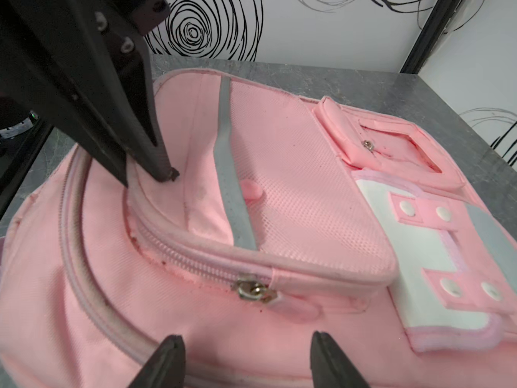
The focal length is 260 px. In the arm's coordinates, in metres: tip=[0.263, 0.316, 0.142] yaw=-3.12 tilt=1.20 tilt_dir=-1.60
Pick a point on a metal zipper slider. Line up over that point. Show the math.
Metal zipper slider: pixel (251, 290)
Where the gripper would land: (239, 353)
Gap right in the picture ≈ 0.002 m
Gap up in the picture ≈ 0.017 m
Picture right, in the arm's axes = (cos(yaw), sin(yaw)) = (cos(-3.12), sin(-3.12)) = (-1.000, -0.022)
Picture up, in the arm's axes = (-sin(yaw), cos(yaw)) = (0.022, -1.000)
Move = gap right · picture right + gap up · picture up = 0.002 · (-1.000, -0.022) + 0.017 · (0.022, -1.000) = (-0.002, -0.017) m
Goal = tip + move = (0.263, 0.316) + (-0.002, -0.017) = (0.261, 0.299) m
Length of the move = √((-0.002)² + (-0.017)²) = 0.017 m
Lined up before the move (within 0.02 m)? 0.017 < 0.02, so yes
